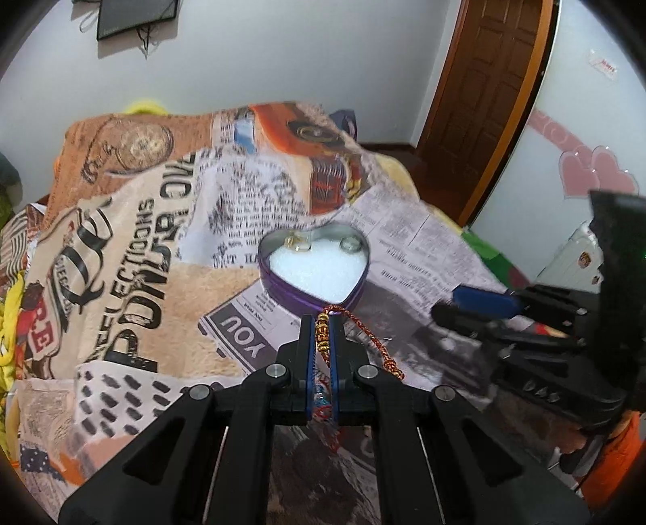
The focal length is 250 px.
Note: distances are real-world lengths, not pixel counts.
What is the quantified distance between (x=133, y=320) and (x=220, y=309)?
7.6 centimetres

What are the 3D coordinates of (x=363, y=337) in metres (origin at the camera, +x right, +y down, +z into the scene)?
(0.031, 0.061, 0.189)

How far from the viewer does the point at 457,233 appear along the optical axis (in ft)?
1.045

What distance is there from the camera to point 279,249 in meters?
0.225

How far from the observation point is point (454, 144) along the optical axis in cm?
159.5

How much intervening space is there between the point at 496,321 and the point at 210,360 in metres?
0.191

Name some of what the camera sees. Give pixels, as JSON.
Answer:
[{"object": "red-and-gold twisted bracelet", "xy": [322, 331]}]

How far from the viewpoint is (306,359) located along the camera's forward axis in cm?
8.6

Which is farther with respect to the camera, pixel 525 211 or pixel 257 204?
pixel 525 211

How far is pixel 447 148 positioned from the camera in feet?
5.456

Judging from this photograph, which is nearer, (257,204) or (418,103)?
(257,204)

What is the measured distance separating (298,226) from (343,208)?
0.063 m

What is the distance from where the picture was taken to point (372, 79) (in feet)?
4.405

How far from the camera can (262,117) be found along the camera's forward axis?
0.583 metres

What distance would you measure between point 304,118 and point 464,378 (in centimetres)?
68.3

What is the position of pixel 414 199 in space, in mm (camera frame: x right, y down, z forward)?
(147, -99, 377)

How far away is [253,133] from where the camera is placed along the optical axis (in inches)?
21.93

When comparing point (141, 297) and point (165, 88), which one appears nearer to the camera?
point (141, 297)
